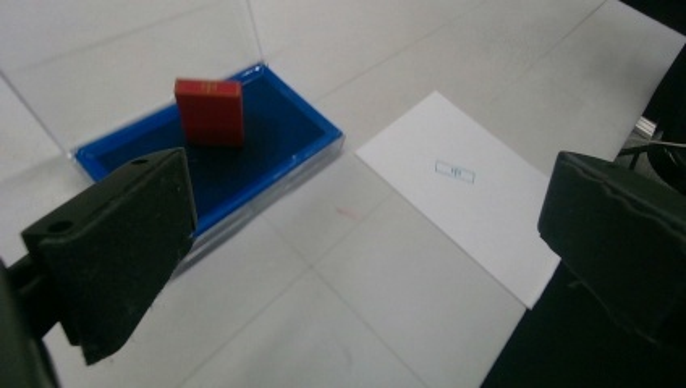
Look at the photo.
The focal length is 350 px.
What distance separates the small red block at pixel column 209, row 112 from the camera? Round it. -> It's 7 inches away.
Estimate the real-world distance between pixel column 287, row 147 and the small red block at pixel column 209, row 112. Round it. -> Estimated: 2 inches.
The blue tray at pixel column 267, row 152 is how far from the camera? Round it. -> It's roughly 9 inches from the lens.
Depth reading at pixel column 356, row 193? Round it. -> Somewhere near 9 inches.
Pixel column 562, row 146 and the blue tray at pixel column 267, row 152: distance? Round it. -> Close to 10 inches.
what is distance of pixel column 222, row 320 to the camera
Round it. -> About 7 inches from the camera.
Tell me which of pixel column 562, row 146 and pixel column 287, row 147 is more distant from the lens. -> Pixel column 562, row 146, it's more distant.
